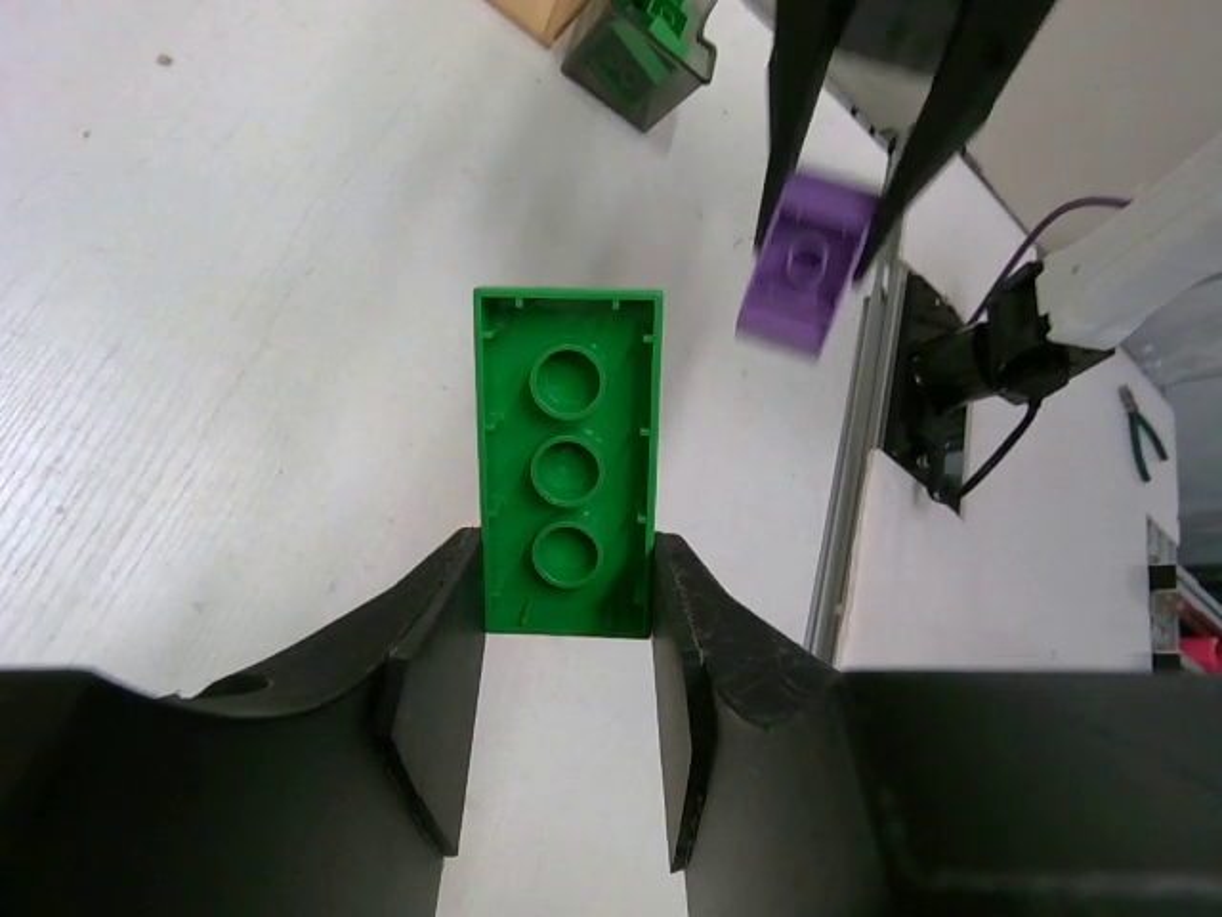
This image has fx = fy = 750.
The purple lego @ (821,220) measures 0.030 metres across.
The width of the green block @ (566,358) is 0.032 metres.
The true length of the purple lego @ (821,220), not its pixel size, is 0.056 metres.
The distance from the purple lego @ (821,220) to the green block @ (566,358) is 0.155 metres.
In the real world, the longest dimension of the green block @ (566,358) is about 0.065 metres.
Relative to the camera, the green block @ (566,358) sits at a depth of 0.133 metres.
